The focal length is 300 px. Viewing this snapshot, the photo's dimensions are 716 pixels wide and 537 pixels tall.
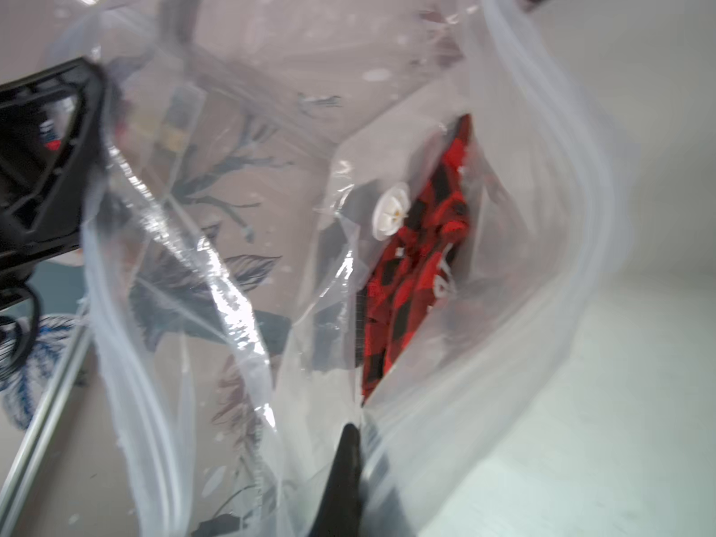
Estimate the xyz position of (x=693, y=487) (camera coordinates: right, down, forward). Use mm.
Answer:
(190, 116, 174)

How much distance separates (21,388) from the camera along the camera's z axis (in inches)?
19.77

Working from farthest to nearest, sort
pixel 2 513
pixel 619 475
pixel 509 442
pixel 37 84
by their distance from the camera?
pixel 2 513 > pixel 509 442 > pixel 619 475 > pixel 37 84

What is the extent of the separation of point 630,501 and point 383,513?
8.96 inches

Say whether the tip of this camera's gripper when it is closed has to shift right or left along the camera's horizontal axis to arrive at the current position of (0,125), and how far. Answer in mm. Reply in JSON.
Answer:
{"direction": "left", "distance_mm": 164}

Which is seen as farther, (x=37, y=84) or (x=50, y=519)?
(x=50, y=519)

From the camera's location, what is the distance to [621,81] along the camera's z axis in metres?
0.27

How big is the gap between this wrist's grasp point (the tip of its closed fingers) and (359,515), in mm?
22

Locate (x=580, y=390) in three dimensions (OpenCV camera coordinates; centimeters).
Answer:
(16.6, 8.5, 22.7)

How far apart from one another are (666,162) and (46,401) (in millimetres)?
867

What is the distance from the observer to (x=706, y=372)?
18.2 centimetres

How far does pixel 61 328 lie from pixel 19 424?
15.3 cm

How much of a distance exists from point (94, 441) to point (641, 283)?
817 mm

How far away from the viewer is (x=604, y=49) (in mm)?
287

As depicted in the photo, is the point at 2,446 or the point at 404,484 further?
the point at 2,446

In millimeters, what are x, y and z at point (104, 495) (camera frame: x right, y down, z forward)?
(-471, 391, 553)

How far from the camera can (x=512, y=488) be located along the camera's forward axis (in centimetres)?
24.4

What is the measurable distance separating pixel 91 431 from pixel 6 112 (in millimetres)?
632

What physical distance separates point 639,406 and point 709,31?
0.871ft

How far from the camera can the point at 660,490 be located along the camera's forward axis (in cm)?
18.4

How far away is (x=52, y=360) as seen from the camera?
1.704ft

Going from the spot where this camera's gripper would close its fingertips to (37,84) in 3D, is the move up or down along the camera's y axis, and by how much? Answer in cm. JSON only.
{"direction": "up", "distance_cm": 12.6}

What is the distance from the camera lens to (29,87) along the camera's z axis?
0.13 meters

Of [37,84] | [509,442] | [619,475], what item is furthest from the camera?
[509,442]

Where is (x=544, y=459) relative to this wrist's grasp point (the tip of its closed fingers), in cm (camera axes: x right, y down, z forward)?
(14.3, 8.6, 13.8)

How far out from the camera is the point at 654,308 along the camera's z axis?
0.21 m
